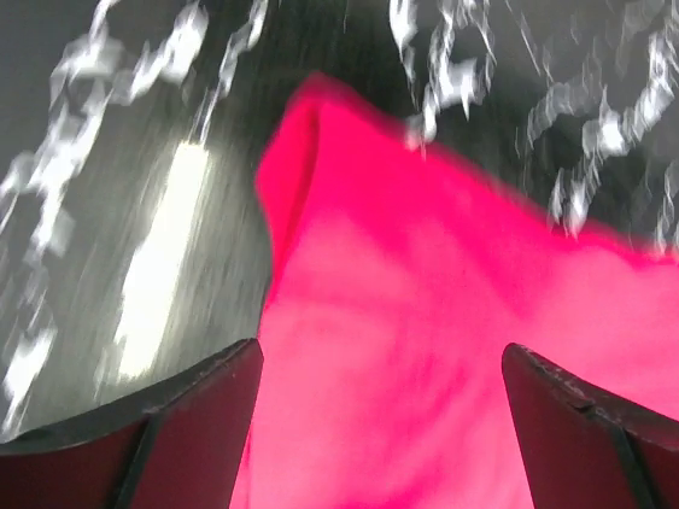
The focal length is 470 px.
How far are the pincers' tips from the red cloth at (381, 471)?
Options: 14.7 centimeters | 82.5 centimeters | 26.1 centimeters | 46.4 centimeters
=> 14.7 centimeters
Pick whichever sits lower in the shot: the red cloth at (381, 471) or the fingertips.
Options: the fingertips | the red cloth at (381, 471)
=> the red cloth at (381, 471)
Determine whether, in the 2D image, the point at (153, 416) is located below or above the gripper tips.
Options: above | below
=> below
